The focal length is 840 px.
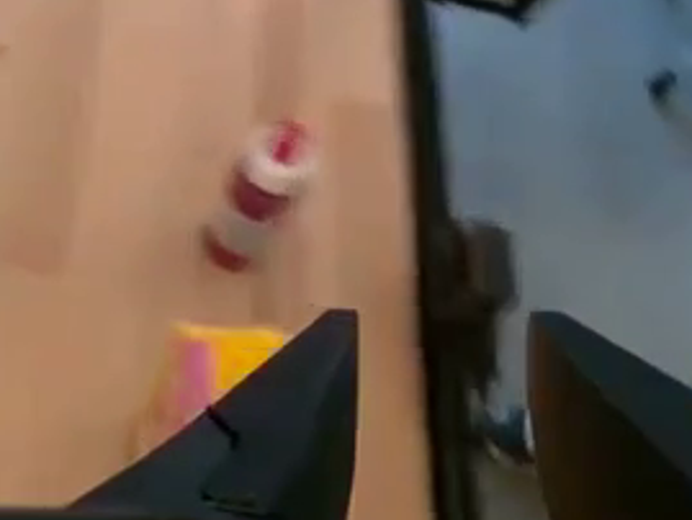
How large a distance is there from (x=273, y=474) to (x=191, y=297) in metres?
0.374

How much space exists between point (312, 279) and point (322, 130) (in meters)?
0.099

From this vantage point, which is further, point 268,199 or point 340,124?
point 340,124

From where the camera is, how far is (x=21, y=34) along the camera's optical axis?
458 millimetres

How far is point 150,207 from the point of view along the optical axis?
1.455 feet

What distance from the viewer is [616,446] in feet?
0.255

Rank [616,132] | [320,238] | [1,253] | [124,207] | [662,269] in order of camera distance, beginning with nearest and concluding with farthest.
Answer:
[1,253]
[124,207]
[320,238]
[662,269]
[616,132]

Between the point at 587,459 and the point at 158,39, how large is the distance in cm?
45.2

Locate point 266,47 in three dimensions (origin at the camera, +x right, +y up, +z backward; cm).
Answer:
(-5.0, 13.3, -51.5)

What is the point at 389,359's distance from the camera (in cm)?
45.7

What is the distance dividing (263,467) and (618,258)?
1.681 metres

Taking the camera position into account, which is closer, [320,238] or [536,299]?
[320,238]

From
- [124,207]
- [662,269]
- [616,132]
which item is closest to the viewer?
[124,207]

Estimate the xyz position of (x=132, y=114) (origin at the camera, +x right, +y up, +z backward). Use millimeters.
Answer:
(-119, 82, -462)

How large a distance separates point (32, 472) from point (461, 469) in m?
0.210

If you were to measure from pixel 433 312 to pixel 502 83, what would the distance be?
1369mm

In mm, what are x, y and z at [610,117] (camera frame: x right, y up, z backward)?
(588, 318, -1820)

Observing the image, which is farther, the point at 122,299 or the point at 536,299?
the point at 536,299

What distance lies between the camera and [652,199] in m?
1.757

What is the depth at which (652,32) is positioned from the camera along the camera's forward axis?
6.560 feet

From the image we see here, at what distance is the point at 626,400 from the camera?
7.9cm

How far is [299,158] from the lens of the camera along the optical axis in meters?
0.366

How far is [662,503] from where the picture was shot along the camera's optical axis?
69 millimetres
